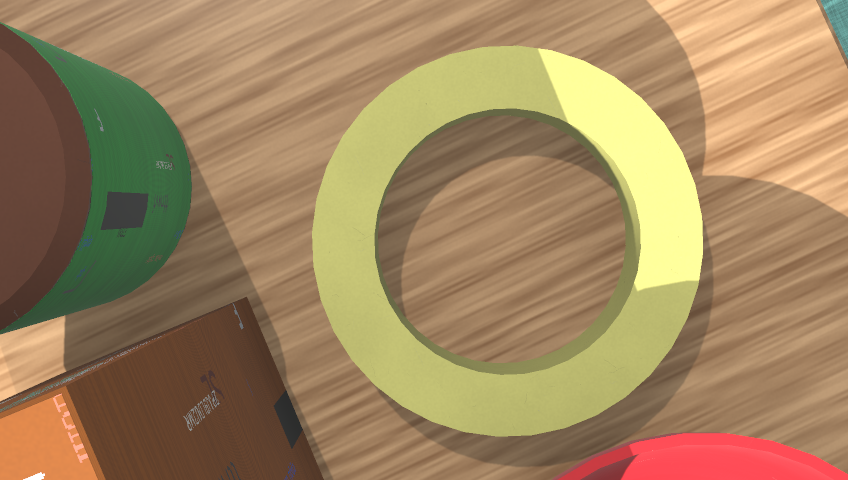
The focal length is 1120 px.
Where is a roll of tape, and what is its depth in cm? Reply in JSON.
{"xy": [637, 294], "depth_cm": 31.8}
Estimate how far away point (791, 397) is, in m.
0.343
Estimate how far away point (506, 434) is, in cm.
31.9
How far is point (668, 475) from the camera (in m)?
0.327
